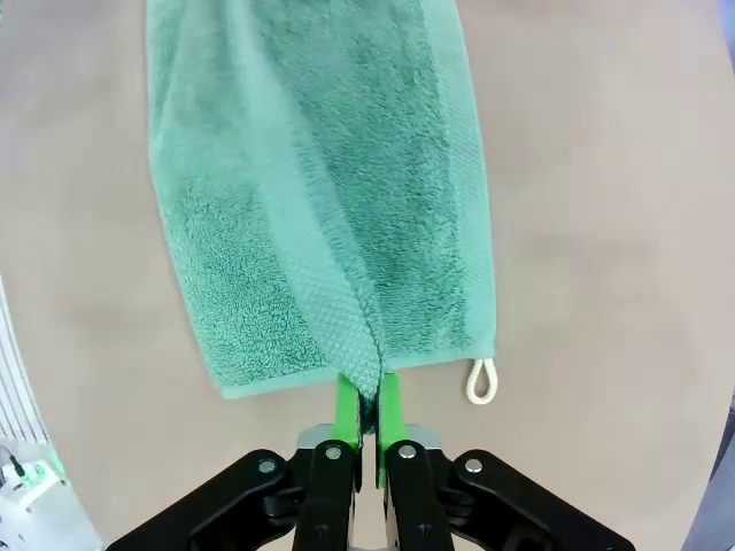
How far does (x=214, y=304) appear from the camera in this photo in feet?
0.711

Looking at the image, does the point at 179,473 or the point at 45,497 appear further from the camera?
the point at 45,497

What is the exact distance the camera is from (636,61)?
20.5 centimetres

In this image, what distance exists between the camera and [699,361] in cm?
24.3

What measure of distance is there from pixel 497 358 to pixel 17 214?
36.5cm

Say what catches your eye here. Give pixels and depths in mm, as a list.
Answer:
- towel [322, 185]: 204 mm

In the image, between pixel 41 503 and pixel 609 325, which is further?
pixel 41 503

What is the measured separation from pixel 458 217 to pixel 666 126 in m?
0.163

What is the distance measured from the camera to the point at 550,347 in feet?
0.797

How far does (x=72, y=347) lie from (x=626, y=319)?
0.393 m

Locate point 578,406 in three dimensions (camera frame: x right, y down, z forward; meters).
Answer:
(0.142, 0.084, 0.251)

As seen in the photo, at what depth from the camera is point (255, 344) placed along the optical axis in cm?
22.0

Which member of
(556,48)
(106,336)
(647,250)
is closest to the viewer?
(556,48)

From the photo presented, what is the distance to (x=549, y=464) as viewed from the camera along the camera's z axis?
260mm

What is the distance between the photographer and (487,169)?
224 mm

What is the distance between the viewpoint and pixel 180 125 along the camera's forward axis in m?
0.197

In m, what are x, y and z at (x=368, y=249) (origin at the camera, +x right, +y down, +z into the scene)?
(-0.001, -0.019, 0.226)

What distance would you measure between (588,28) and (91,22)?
0.342 metres
